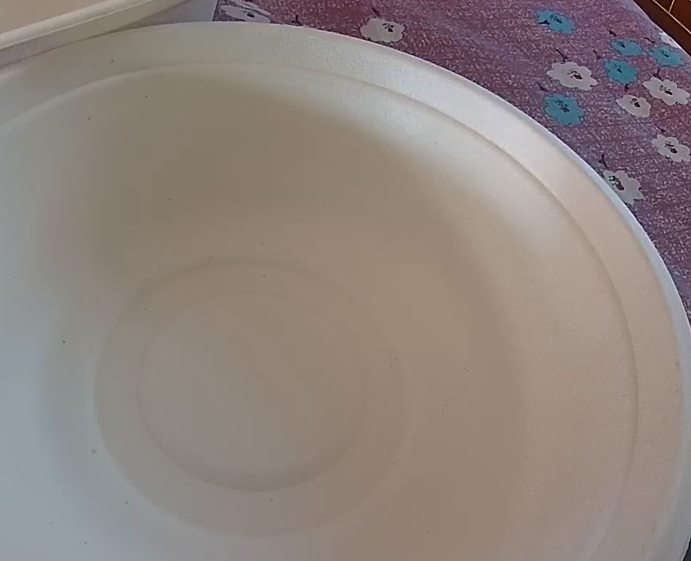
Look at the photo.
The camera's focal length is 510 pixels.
Is the large white foam bowl at [250, 385] more in the foreground than the spot at [92, 474]?
no

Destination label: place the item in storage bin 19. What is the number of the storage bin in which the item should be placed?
The item should be placed in storage bin 19.

Can you tell me which is farther away, the spot at [544, 549] or the spot at [368, 81]?
the spot at [368, 81]

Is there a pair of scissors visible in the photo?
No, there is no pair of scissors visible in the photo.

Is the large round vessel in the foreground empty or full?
Empty

What's the distance from my viewpoint to the spot at [49, 432]?
approx. 9.1 cm

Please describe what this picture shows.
A round white bowl rests on a purplish fabric patterned with white and blue flowers, with part of another pale object visible at the upper left.

